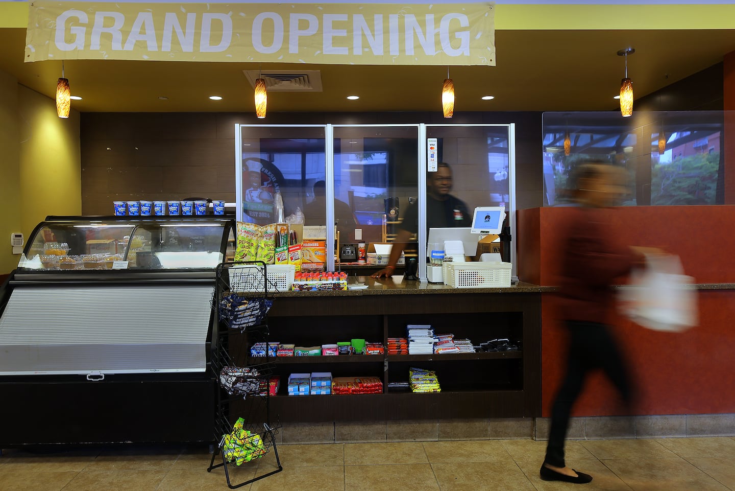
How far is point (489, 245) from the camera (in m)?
3.96
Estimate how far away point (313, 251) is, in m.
3.85
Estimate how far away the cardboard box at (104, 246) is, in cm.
339.1
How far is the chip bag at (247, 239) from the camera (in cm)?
341.8
